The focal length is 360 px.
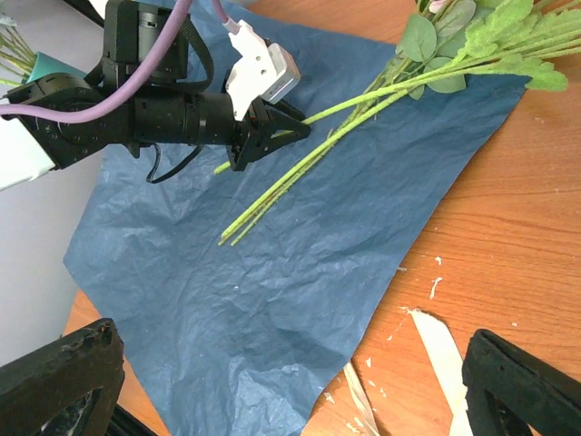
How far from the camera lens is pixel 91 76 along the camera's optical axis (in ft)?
1.059

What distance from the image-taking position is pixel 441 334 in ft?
0.960

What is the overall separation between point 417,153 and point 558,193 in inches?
4.78

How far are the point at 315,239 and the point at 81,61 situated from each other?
0.681m

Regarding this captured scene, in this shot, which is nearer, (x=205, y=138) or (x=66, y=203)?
(x=205, y=138)

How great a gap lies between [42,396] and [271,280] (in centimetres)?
35.8

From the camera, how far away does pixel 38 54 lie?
1.842ft

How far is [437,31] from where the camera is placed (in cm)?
32.7

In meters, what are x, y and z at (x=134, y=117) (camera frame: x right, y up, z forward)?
(-0.142, 0.090, 0.323)

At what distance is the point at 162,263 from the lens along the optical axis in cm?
55.1

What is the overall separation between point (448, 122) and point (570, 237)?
0.146m

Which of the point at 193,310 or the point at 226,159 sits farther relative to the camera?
the point at 226,159

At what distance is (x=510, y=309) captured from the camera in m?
0.270

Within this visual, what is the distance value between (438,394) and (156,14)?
38.9cm

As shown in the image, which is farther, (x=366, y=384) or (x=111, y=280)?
(x=111, y=280)

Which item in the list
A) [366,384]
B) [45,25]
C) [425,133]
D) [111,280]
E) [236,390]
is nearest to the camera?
[366,384]

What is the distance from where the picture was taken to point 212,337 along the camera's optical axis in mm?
430

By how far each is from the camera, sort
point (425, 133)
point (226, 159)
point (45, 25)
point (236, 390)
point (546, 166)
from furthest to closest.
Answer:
point (45, 25), point (226, 159), point (236, 390), point (425, 133), point (546, 166)

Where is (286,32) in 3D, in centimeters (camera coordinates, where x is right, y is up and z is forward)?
(-0.5, 25.3, 48.6)

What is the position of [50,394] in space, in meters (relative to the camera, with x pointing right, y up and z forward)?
(-0.044, -0.032, 0.064)

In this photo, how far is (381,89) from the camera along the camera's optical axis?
1.183 feet

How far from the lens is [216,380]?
1.333 feet

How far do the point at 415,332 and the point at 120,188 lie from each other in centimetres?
50.1
